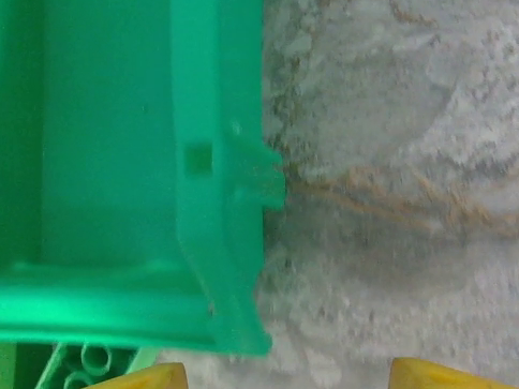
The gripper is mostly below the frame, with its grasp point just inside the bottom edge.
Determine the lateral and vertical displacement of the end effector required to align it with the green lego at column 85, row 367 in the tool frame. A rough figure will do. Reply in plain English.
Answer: The in-plane displacement from the gripper axis to the green lego at column 85, row 367 amounts to 77 mm left and 45 mm down.
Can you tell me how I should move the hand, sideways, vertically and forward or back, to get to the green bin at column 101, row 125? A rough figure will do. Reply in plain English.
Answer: Roughly 77 mm left, 34 mm up and 105 mm forward.
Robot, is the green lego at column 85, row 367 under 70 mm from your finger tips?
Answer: no
